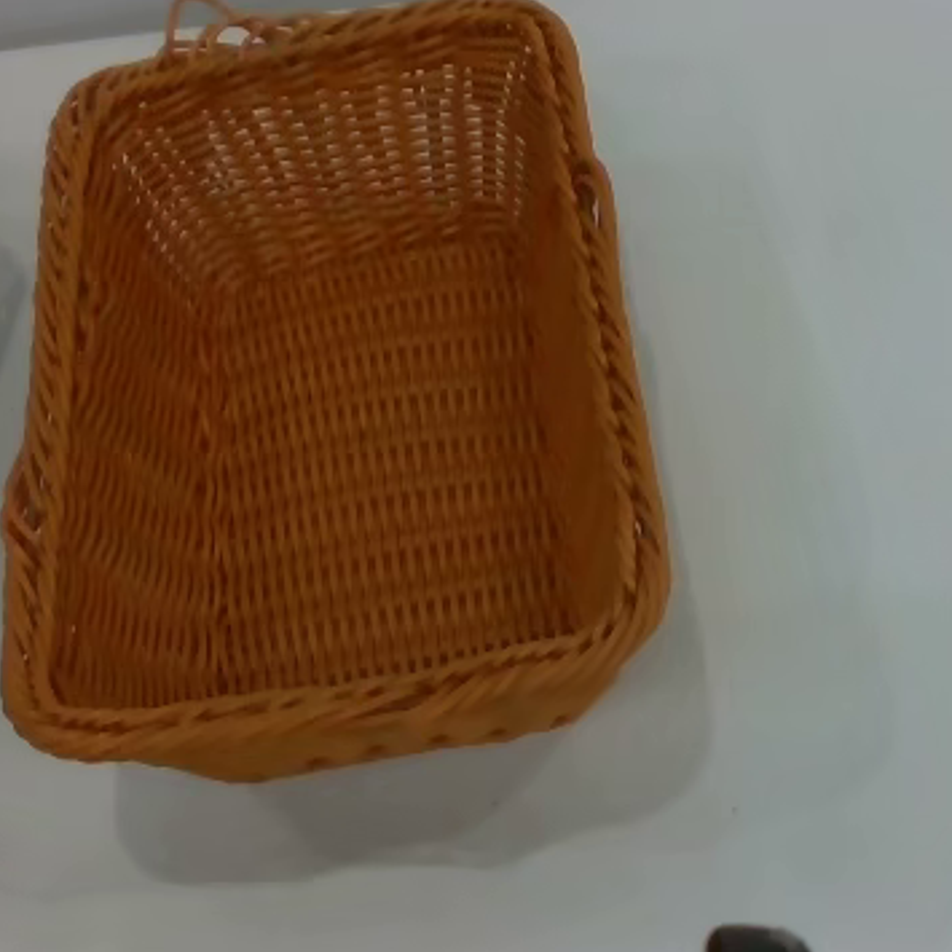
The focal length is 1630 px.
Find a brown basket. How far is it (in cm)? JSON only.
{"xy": [331, 516], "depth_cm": 59.1}
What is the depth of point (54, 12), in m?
0.767
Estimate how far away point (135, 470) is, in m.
0.574
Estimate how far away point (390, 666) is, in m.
0.555
